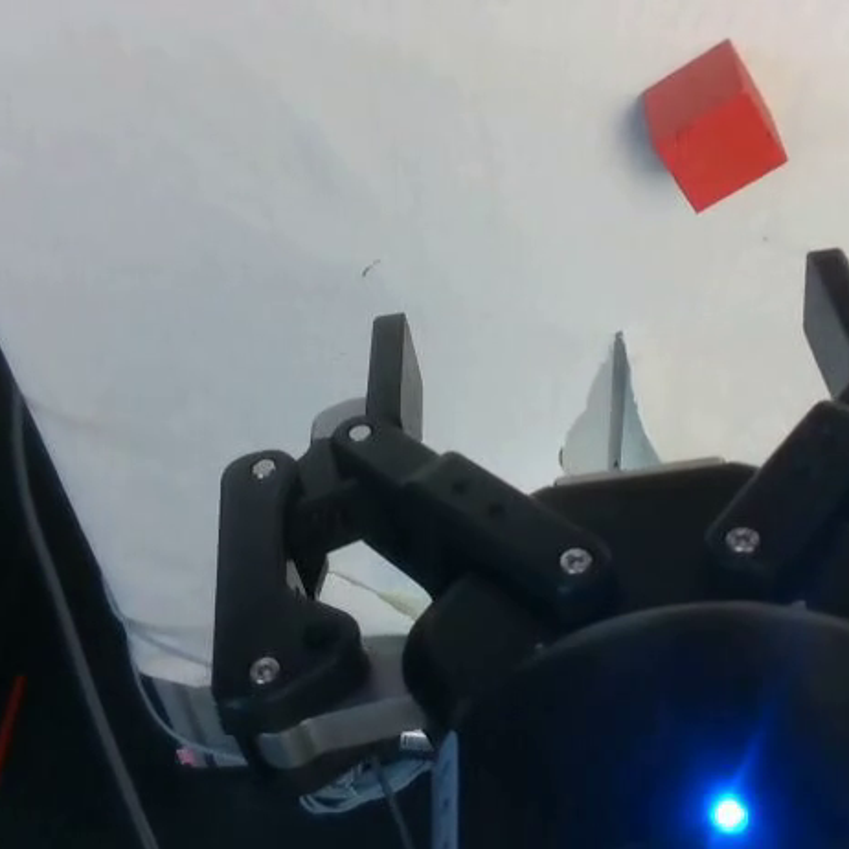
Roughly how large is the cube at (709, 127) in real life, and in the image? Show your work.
Actual size ~ 6.8 cm
Endpoints: (676, 70), (743, 186)
Apparent size = sqrt((743 - 676)**2 + (186 - 70)**2) = 134 px
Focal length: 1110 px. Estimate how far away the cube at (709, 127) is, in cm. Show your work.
Distance = focal length * actual size / apparent size = 1110 * 6.8 / 134 = 56.3 cm
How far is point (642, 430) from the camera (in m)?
0.730
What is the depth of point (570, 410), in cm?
72.9
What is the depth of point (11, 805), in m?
1.078
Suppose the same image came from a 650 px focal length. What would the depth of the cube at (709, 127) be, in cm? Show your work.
Distance = focal length * actual size / apparent size = 650 * 6.8 / 134 = 33.0 cm
